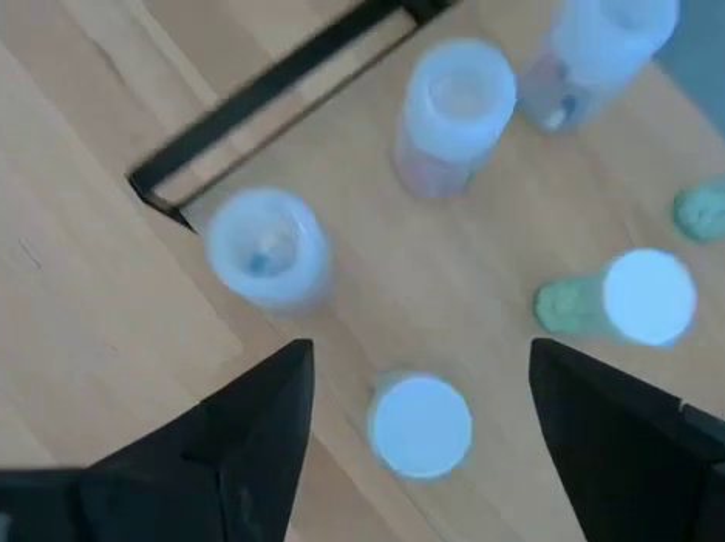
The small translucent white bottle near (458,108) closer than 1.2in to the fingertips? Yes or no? No.
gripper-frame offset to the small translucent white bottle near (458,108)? You'd move 0.5in to the right, 2.0in up and 2.3in forward.
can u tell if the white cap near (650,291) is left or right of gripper Right!
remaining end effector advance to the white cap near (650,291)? The white cap near (650,291): 1.3in.
